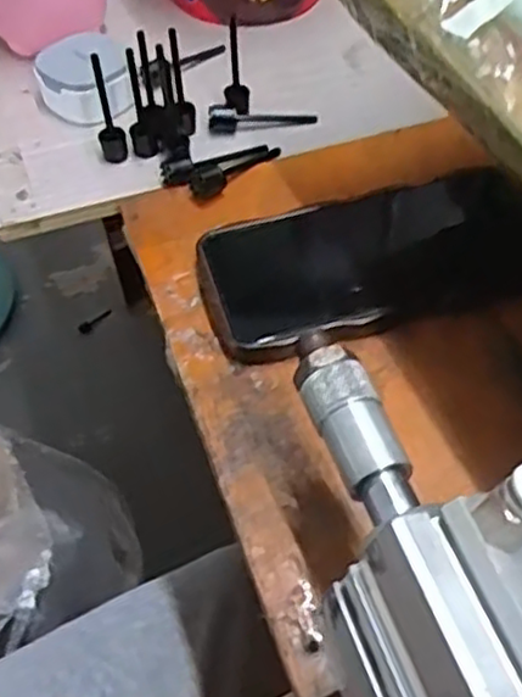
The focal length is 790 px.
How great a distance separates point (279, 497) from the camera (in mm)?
317

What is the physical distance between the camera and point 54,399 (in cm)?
121.3

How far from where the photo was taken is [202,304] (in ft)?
1.24

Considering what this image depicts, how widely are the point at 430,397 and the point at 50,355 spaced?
40.02 inches

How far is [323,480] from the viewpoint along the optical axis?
31.4 cm

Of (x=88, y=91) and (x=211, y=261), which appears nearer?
(x=211, y=261)

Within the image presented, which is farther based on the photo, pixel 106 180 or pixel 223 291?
pixel 106 180

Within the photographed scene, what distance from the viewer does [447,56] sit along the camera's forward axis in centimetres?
27.0

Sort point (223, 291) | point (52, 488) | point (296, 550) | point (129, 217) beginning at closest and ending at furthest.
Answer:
point (296, 550)
point (223, 291)
point (129, 217)
point (52, 488)

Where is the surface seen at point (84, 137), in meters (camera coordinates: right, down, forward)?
(-0.101, -0.122, 0.462)

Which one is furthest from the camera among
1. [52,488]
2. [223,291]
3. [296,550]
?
[52,488]

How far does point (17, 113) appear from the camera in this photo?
0.48 metres

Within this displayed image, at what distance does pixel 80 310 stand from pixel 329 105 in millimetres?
910

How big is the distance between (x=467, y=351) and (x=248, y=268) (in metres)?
0.11

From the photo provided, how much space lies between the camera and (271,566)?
300mm

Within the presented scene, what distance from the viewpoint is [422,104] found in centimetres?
48.7

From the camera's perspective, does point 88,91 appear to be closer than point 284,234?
No

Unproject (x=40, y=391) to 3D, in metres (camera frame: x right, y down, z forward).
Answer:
(-0.331, 0.064, 1.224)

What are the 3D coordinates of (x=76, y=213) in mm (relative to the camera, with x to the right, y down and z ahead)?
(-99, -73, 432)

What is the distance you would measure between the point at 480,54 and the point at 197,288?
174mm

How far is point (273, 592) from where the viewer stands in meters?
0.29

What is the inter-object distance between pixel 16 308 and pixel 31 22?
2.760 feet

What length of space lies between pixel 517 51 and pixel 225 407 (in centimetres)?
18.1
